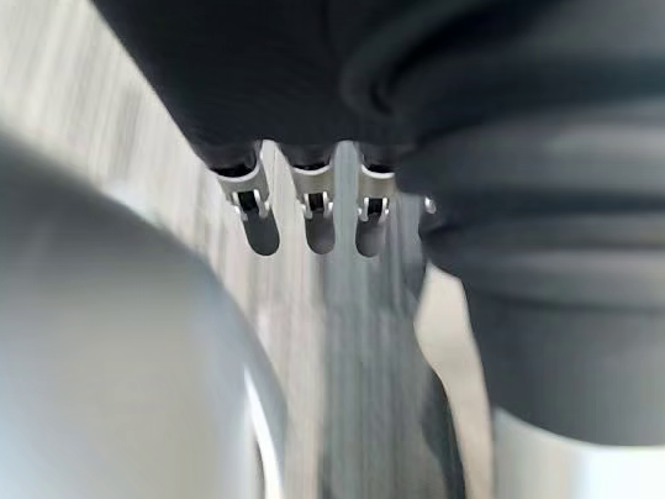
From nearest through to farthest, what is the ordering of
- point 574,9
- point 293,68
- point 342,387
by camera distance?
point 574,9
point 293,68
point 342,387

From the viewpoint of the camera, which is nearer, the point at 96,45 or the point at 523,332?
the point at 523,332

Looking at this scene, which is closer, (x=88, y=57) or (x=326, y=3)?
(x=326, y=3)

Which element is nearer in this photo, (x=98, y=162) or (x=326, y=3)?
(x=326, y=3)

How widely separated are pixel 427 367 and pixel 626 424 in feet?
1.84

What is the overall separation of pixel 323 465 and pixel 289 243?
330 mm

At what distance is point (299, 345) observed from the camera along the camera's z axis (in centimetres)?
55.2

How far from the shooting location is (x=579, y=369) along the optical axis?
6.1cm

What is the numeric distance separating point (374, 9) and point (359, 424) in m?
0.57

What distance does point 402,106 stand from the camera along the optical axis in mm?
66

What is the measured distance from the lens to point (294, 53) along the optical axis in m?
0.07

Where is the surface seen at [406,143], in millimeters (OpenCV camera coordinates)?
(14, -19, 70)

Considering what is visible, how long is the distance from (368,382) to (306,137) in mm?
529

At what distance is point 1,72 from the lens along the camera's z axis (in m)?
0.55

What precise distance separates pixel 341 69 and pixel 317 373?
527 mm

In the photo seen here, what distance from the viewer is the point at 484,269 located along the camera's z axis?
0.06 meters

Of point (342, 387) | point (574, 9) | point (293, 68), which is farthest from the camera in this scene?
point (342, 387)

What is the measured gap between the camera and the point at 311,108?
0.08 metres

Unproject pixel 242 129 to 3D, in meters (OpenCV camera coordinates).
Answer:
(-0.021, -0.027, 0.087)

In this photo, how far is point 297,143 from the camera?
3.53 inches

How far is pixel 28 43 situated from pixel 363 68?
0.74m

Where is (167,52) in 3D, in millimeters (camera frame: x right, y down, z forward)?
(-29, -35, 69)

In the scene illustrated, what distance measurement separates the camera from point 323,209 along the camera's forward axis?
16.5cm
